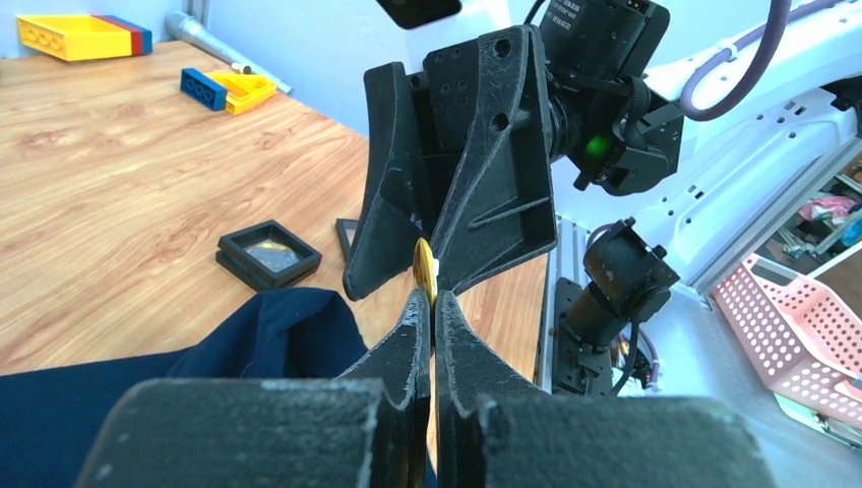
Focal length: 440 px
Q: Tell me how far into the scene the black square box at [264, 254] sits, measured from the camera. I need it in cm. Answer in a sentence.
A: From where the picture was taken, the black square box at [264, 254] is about 41.5 cm away.
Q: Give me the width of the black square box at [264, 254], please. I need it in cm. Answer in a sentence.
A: The black square box at [264, 254] is roughly 7.4 cm across.
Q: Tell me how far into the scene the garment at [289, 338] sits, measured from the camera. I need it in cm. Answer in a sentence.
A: The depth of the garment at [289, 338] is 26.6 cm.
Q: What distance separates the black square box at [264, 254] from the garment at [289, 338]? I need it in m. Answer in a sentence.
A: Going straight from the black square box at [264, 254] to the garment at [289, 338] covers 0.174 m.
